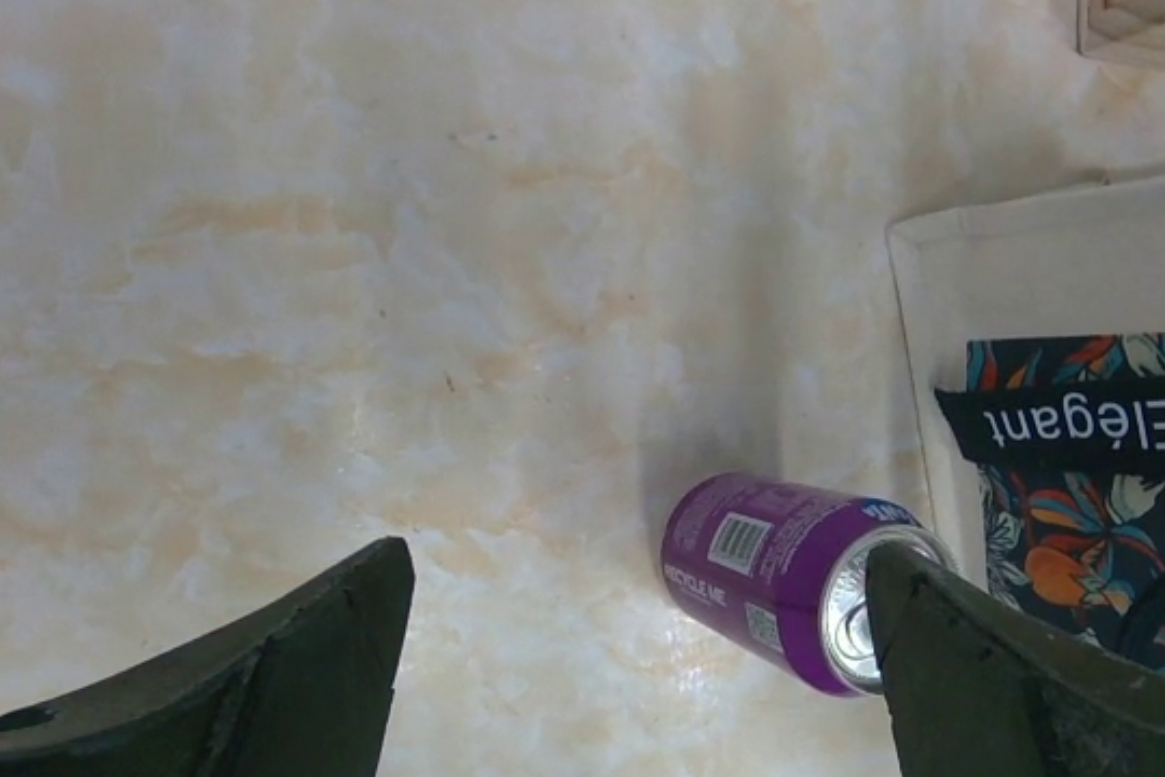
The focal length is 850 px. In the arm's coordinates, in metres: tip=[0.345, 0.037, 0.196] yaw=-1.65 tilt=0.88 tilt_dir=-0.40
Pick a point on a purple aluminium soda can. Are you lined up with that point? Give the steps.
Purple aluminium soda can: at (764, 557)
Spot straight below the gripper: (476, 487)
Offset right in the image ≈ 0.081 m
Offset up in the image ≈ -0.020 m
Image right, in the arm's axes = (cos(yaw), sin(yaw)) = (cos(-1.65), sin(-1.65)) = (-0.079, -0.997)
Image up, in the arm's axes = (-sin(yaw), cos(yaw)) = (0.997, -0.079)
Move = offset right · image right + offset up · image up = 0.081 · (-0.079, -0.997) + (-0.020) · (0.997, -0.079) = (-0.026, -0.079) m
Goal = tip + move = (0.345, 0.037) + (-0.026, -0.079) = (0.319, -0.042) m
Distance to move = √((-0.026)² + (-0.079)²) = 0.083 m
Lined up (within 0.02 m)? 0.083 ≥ 0.02, so no
